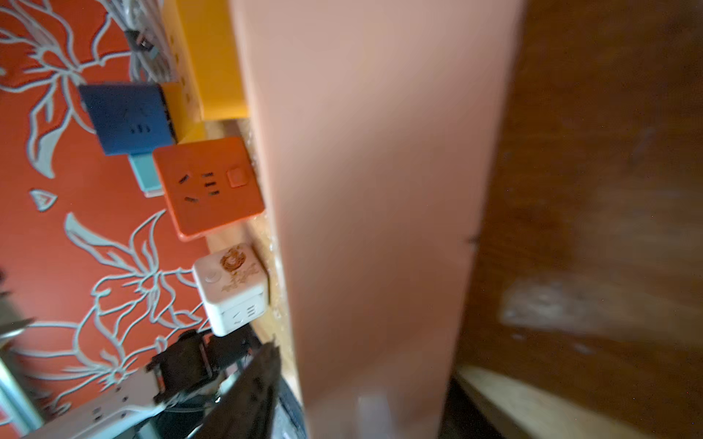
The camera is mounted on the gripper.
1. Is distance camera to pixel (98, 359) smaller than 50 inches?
Yes
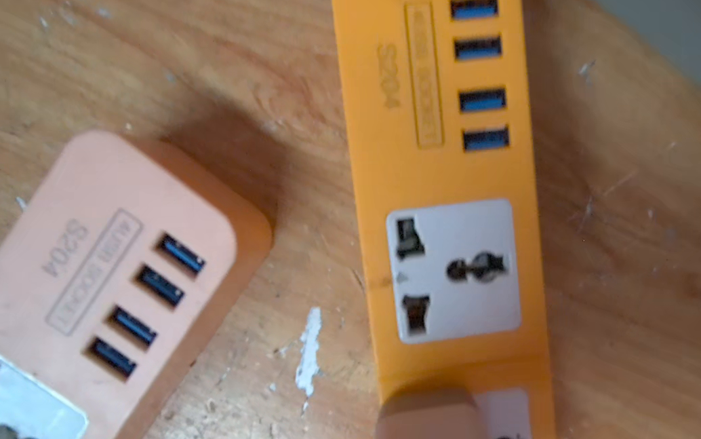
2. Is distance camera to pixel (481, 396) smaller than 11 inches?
Yes
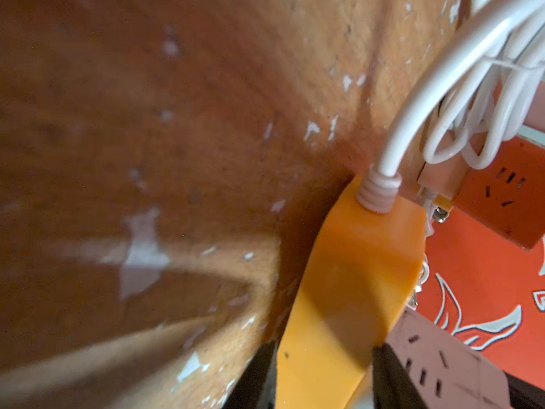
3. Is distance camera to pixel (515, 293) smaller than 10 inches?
No
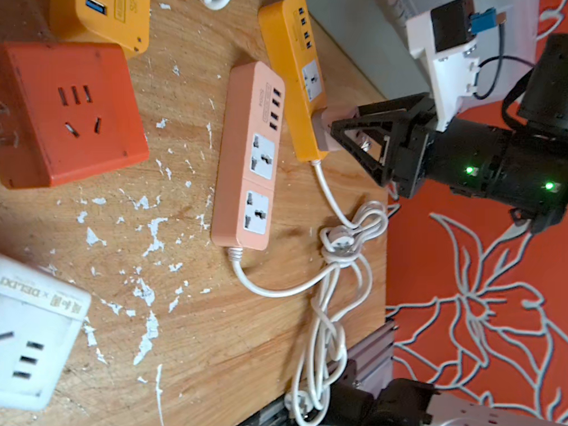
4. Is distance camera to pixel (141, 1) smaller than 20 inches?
Yes
